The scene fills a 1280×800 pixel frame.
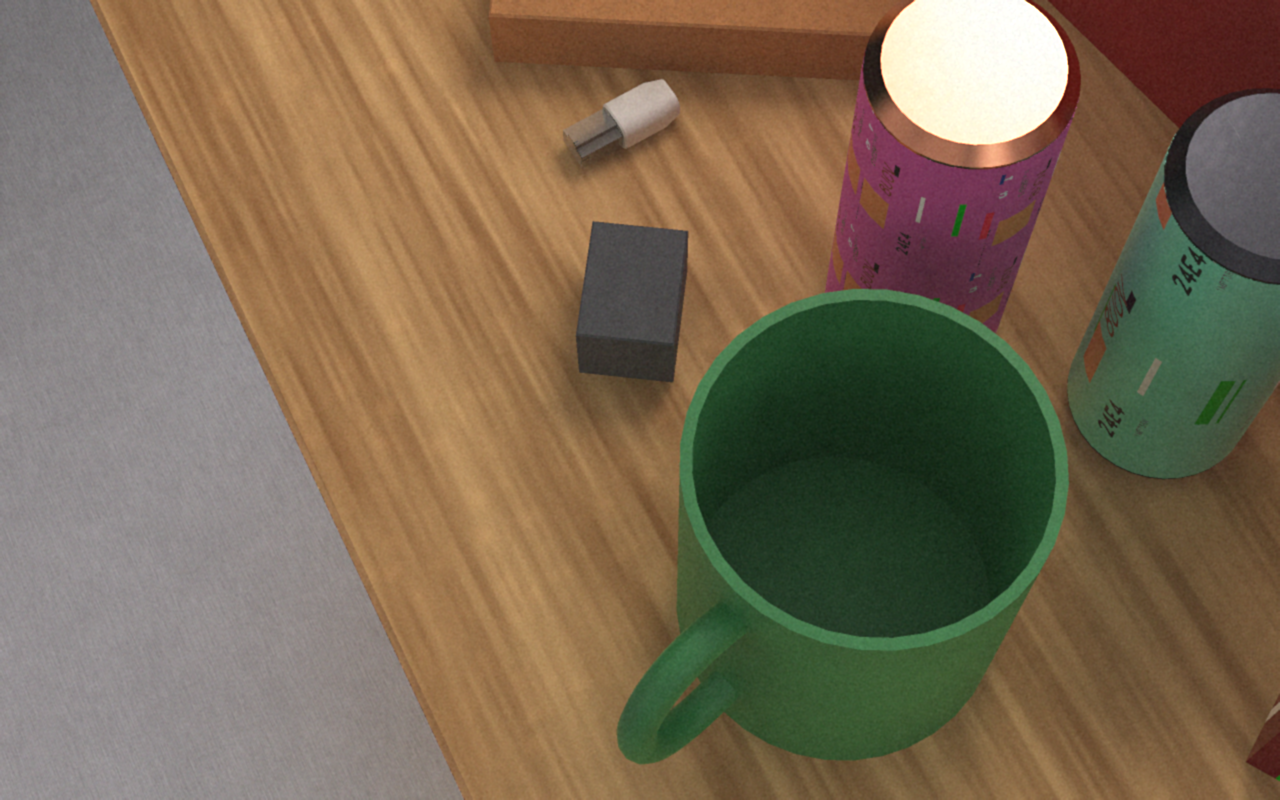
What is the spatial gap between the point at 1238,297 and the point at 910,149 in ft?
0.279

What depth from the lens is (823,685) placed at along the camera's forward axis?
1.604ft

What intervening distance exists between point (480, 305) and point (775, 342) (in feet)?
0.457

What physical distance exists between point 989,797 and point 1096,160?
0.673 ft

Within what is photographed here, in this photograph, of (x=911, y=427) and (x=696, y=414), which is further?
(x=911, y=427)

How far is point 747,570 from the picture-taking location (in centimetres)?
57.3

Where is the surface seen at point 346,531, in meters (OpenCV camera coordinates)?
(-0.085, 0.038, 0.584)

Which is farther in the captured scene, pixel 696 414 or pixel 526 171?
pixel 526 171

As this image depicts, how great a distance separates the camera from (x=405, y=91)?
2.107ft

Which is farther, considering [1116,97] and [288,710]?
[288,710]

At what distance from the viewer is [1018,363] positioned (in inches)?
19.07

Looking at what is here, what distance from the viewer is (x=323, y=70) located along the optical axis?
0.646m

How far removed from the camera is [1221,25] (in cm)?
58.3

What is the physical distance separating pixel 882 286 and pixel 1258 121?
113 mm

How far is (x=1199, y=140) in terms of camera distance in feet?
1.568

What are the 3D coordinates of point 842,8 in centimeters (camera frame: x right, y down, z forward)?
(6.2, -12.1, 62.1)

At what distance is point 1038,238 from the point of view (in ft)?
2.031
